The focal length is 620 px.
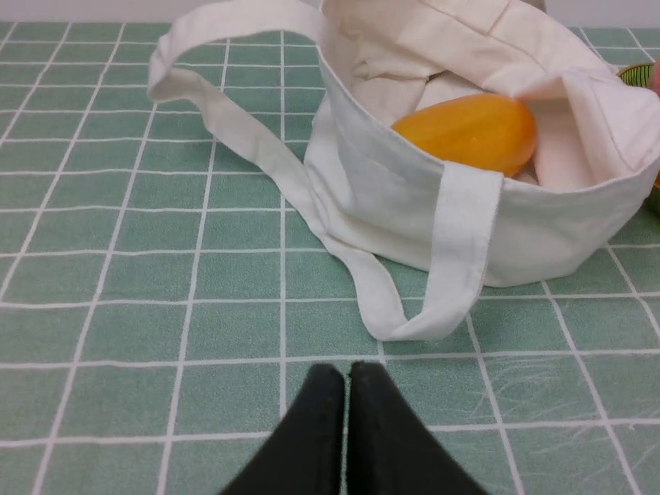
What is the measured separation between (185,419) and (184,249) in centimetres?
10.5

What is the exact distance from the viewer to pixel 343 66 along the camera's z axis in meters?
0.367

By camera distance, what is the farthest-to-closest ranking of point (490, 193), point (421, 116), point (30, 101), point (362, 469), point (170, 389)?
point (30, 101) > point (421, 116) > point (170, 389) > point (490, 193) > point (362, 469)

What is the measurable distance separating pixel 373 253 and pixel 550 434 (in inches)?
4.96

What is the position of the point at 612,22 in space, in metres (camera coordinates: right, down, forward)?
(0.273, -0.217, 0.602)

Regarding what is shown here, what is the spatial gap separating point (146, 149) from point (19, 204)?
0.084 metres

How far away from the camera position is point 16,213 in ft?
1.141

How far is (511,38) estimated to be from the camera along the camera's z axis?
0.399 metres

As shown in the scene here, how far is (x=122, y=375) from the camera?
27.2 centimetres

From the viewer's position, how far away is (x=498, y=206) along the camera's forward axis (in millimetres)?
256

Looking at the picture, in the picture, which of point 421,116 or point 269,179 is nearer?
point 421,116

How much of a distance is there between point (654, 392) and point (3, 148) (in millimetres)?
390

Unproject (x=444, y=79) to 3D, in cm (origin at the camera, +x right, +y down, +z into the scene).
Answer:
(7.9, -11.6, 42.9)

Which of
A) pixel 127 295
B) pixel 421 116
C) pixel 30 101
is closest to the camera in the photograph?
pixel 127 295

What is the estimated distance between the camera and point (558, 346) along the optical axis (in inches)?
11.73

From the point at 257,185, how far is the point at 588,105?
189 mm

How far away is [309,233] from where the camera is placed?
34.9cm

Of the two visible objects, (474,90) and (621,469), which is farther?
(474,90)

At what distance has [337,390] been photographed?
0.332 feet

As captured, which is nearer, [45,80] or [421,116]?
[421,116]

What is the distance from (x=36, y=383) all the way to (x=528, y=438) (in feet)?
0.686

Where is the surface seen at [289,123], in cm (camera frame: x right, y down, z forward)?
(-2.9, -8.7, 43.5)

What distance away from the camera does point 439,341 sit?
0.971 feet
